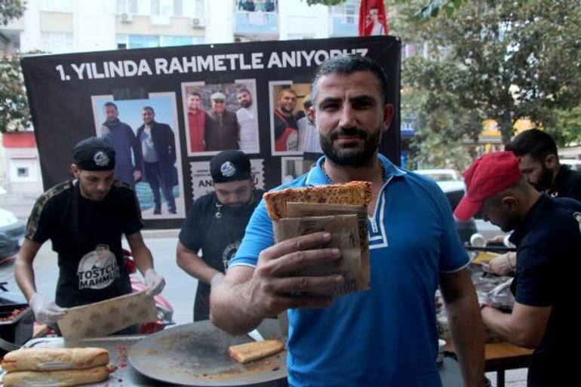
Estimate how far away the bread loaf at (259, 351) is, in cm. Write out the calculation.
Opposite edges: (229, 356), (284, 345)
Physical span: about 24.3 cm
Apparent span = sqrt((284 - 229)^2 + (356 - 345)^2) = 56 px
Focal length: about 540 px
Distance = focal length * physical span / apparent span = 540 * 24.3 / 56 = 234.3 cm
